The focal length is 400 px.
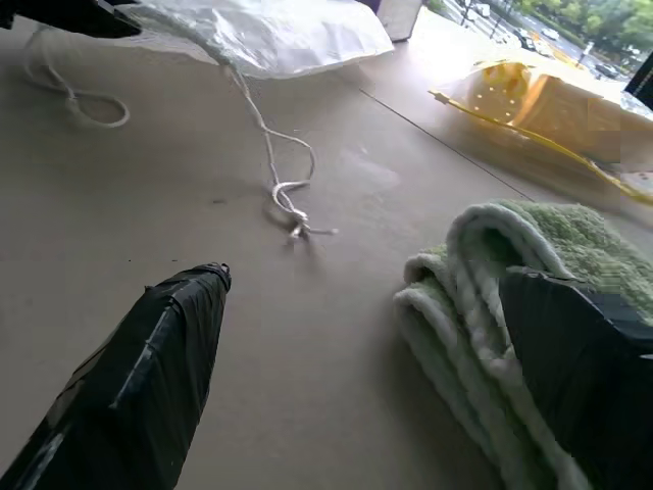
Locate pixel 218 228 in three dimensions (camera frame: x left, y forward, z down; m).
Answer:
(0.052, 0.216, -0.008)

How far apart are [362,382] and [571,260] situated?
113mm

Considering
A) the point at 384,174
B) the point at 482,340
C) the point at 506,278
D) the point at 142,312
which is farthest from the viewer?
the point at 384,174

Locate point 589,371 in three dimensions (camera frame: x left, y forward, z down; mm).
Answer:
(-46, 67, 22)

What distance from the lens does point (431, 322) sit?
0.183 m

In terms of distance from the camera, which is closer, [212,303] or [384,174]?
[212,303]

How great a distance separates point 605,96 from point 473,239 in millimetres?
325

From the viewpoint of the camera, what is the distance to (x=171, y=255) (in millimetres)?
194

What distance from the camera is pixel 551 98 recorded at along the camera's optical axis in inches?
15.83

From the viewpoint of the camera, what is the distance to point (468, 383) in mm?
165

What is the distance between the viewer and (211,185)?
238mm

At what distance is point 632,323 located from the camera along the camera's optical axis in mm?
64

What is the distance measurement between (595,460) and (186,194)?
8.32 inches

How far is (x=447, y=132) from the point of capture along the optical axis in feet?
1.288

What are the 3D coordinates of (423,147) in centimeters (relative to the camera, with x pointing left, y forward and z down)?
(-9.5, 35.7, -8.6)

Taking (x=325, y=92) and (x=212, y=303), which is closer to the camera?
(x=212, y=303)

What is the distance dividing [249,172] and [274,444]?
0.166 m

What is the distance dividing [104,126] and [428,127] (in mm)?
281

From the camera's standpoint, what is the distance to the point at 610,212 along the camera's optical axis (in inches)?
14.66

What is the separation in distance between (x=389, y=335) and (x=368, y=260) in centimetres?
5.1

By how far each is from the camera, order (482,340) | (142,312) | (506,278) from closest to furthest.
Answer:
(142,312) < (506,278) < (482,340)

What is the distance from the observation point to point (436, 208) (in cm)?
29.2
